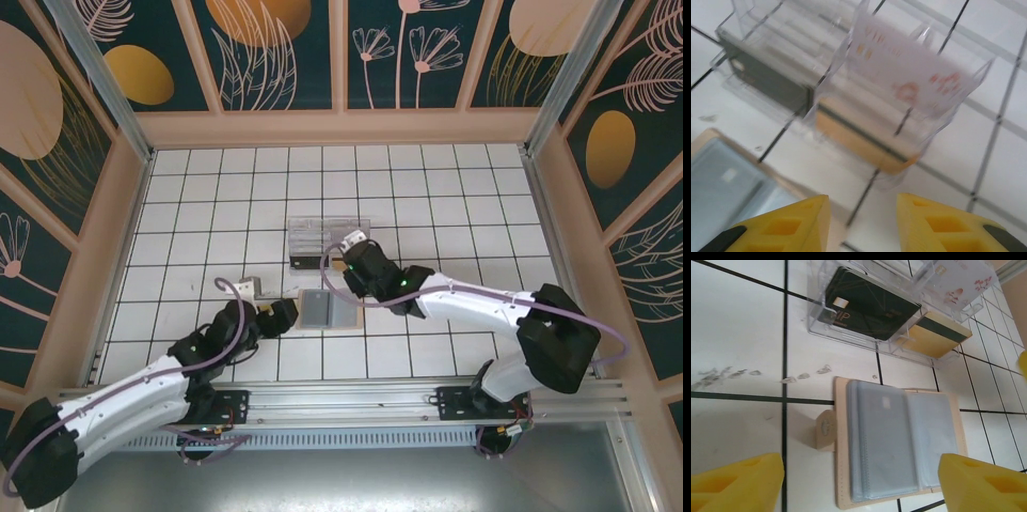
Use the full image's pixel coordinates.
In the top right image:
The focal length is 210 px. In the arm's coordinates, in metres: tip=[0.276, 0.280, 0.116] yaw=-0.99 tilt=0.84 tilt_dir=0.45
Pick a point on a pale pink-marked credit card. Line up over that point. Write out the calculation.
Pale pink-marked credit card: pixel (911, 68)
Going straight down, the gripper lands at: (846, 206)
Error right in the image: about 0.038 m
Error up in the image: about 0.089 m
Image right, in the arm's axes = (cos(yaw), sin(yaw)) = (cos(-0.99), sin(-0.99)) = (0.549, -0.836)
Image up, in the arm's axes = (-sin(yaw), cos(yaw)) = (0.836, 0.549)
Move = error right * image right + error up * image up = 0.038 * (0.549, -0.836) + 0.089 * (0.836, 0.549) = (0.095, 0.017) m
New position = tip + move = (0.276, 0.280) + (0.095, 0.017) = (0.371, 0.297) m
Distance to move = sqrt(0.095^2 + 0.017^2) = 0.097 m
Lined up before the move (within 0.02 m)? 0.097 >= 0.02, so no
